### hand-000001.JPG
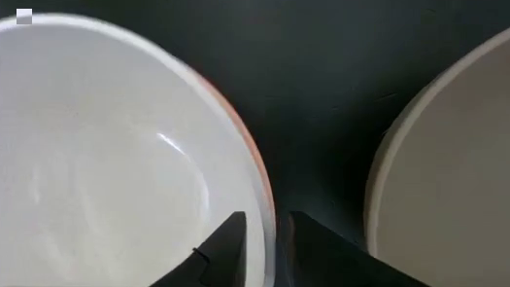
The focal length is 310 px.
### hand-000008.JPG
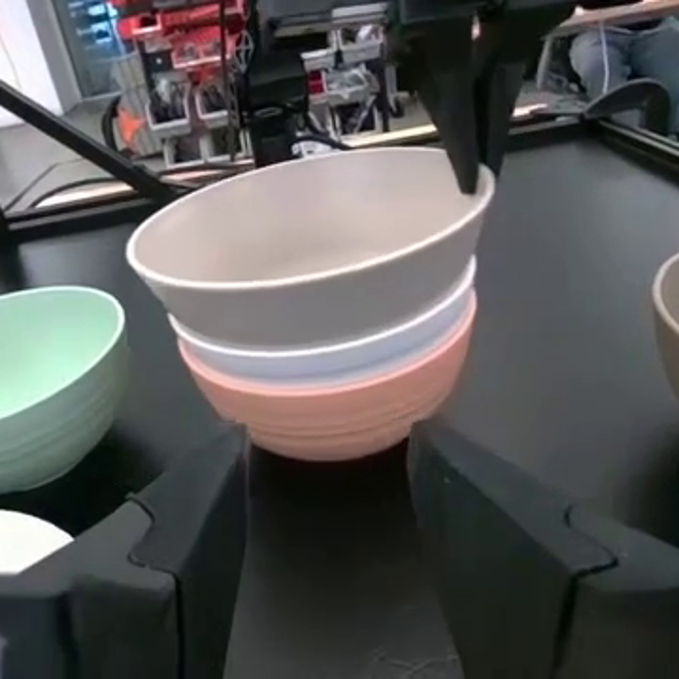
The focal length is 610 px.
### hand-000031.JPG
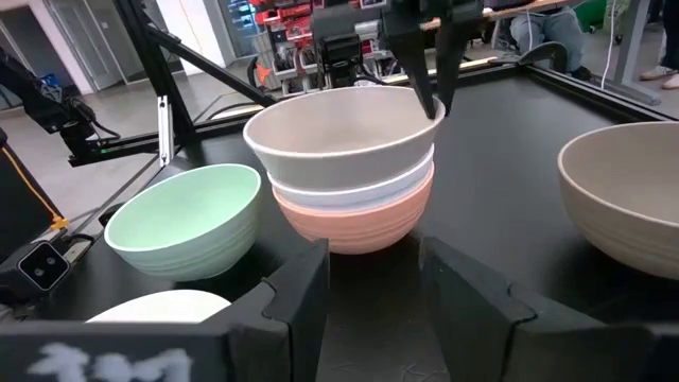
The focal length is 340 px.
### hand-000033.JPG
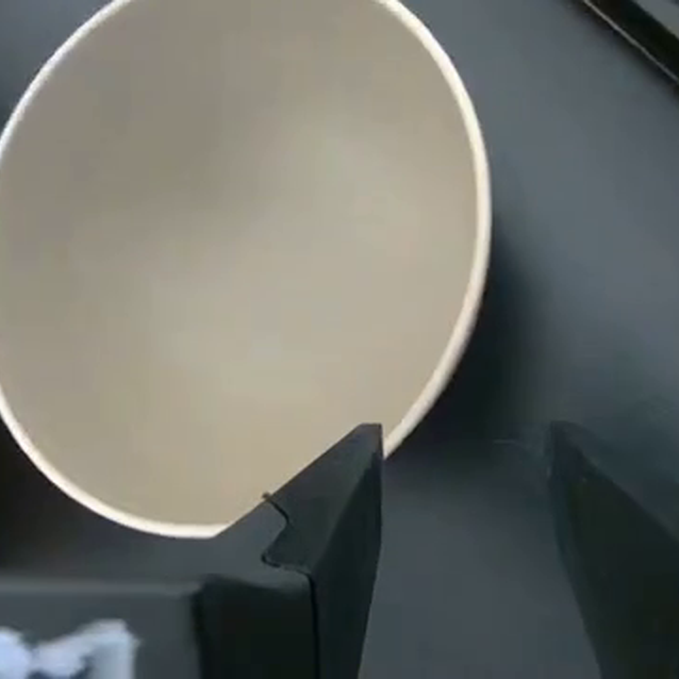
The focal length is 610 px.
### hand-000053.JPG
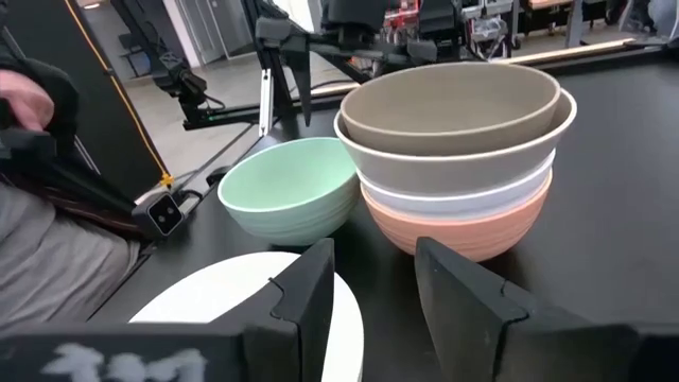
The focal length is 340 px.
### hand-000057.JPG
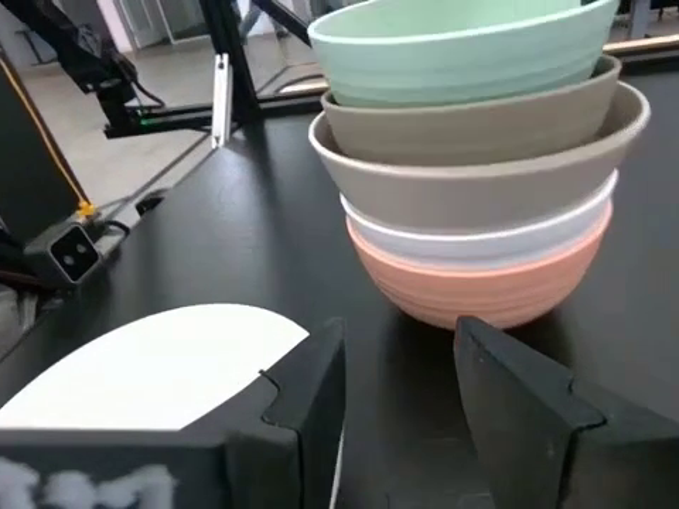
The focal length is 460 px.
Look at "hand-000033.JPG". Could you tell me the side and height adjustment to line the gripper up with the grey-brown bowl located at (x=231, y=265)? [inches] left: 2.9 / up: 0.1
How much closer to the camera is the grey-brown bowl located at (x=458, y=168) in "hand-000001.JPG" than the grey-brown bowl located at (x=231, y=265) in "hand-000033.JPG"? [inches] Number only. 2.2
